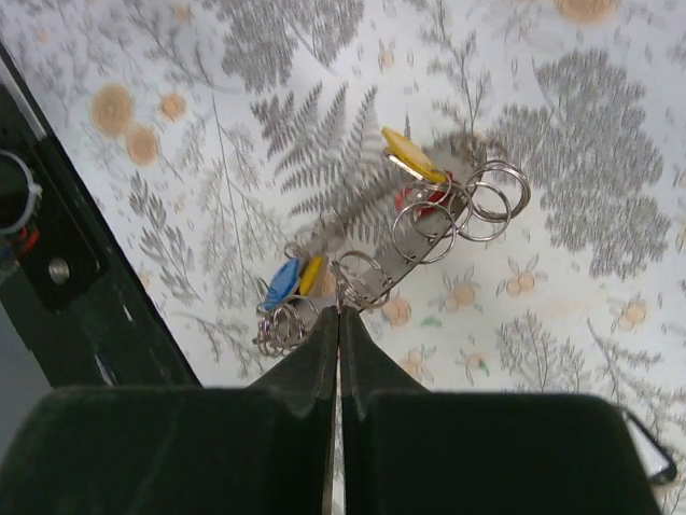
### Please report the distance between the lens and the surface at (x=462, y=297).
26.2 centimetres.

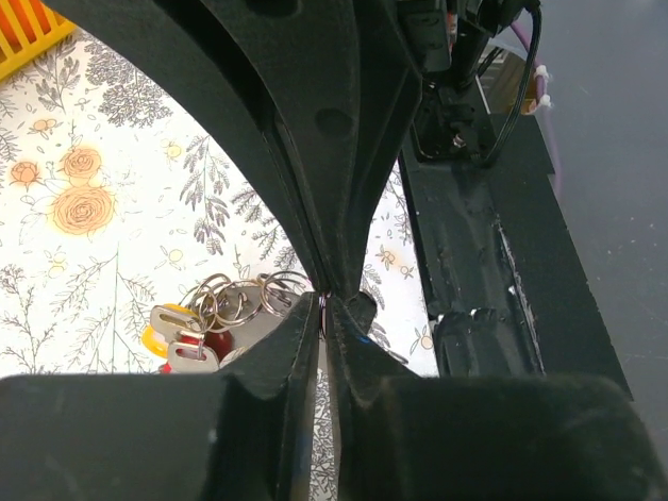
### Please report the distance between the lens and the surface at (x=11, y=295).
25.8 centimetres.

